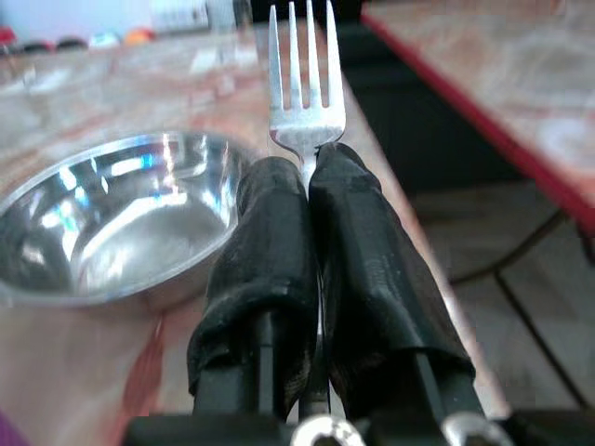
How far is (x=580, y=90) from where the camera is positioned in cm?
32.2

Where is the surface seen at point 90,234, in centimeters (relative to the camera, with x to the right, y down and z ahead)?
(-12.4, 0.9, 22.5)

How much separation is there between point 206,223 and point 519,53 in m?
0.425

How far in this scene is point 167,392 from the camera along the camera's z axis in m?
0.154

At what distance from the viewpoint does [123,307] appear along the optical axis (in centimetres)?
16.6

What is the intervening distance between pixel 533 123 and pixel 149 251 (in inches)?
11.67

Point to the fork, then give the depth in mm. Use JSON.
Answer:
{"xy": [310, 123], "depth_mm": 111}

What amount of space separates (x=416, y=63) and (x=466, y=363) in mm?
461

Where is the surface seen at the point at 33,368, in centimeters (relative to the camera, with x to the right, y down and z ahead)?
(-12.0, 6.8, 16.9)

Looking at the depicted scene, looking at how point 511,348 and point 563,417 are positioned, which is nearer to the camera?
point 563,417

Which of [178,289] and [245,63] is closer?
[178,289]

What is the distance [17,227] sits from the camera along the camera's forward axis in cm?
19.8

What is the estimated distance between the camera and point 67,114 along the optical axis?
44.1cm

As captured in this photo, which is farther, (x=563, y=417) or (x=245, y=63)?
(x=245, y=63)

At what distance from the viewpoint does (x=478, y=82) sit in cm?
36.3

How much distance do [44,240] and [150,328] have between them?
87 millimetres

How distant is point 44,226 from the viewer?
0.210 meters

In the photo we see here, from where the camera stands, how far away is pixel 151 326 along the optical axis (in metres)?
0.180
